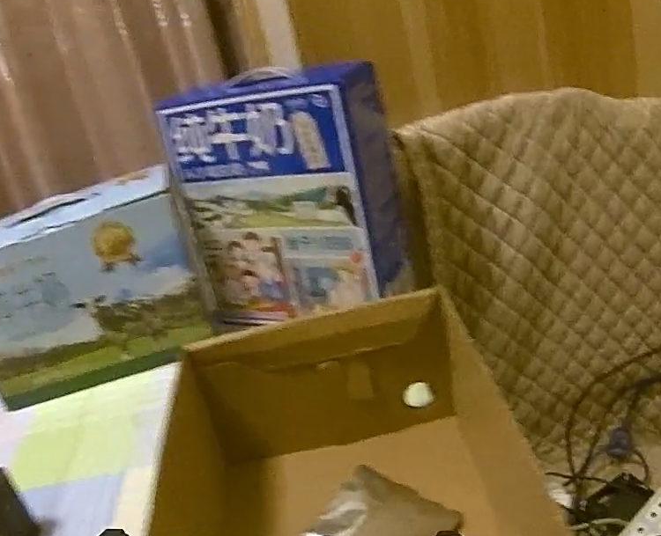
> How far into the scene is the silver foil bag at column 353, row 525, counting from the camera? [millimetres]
About 412 millimeters from the camera.
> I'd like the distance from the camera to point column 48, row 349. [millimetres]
Somewhere near 710 millimeters.
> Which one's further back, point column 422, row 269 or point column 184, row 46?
The farther one is point column 184, row 46.
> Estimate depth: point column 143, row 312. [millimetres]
I'd estimate 722 millimeters.
